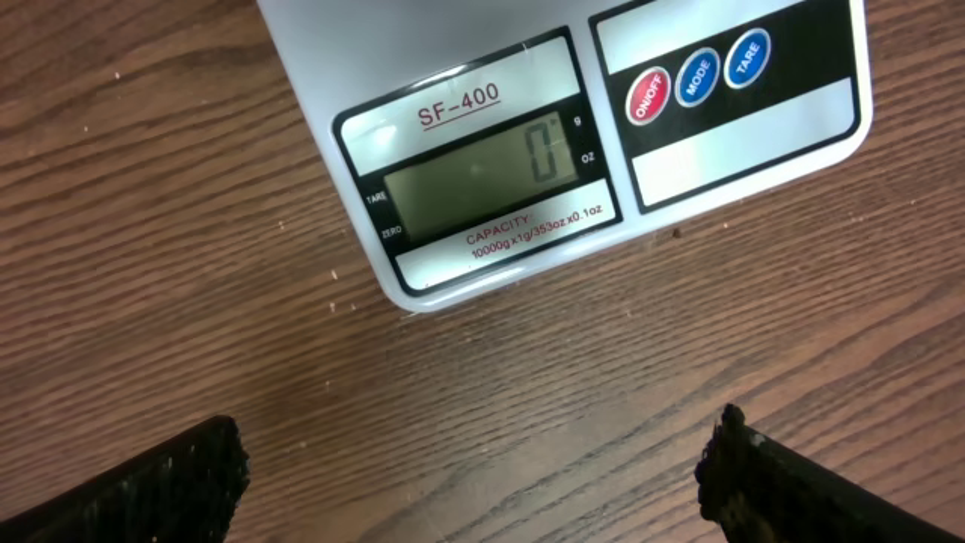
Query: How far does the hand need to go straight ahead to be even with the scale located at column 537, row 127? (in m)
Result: 0.068 m
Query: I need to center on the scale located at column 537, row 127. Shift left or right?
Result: right
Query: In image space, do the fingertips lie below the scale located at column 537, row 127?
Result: yes
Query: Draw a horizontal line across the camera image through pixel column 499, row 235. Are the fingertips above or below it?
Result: below
